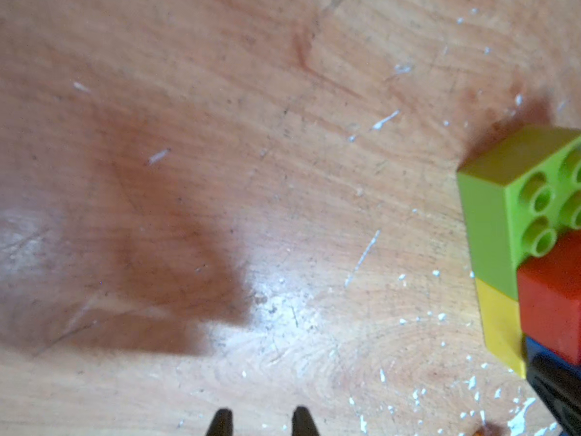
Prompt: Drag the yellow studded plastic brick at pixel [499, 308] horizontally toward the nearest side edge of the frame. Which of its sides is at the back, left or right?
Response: Left

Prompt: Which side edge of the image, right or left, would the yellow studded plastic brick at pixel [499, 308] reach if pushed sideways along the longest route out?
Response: Left

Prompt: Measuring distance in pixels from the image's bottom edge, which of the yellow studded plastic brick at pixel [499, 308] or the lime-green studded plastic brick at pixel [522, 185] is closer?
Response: The yellow studded plastic brick

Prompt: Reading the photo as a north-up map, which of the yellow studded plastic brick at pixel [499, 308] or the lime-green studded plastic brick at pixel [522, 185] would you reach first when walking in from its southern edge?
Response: The yellow studded plastic brick

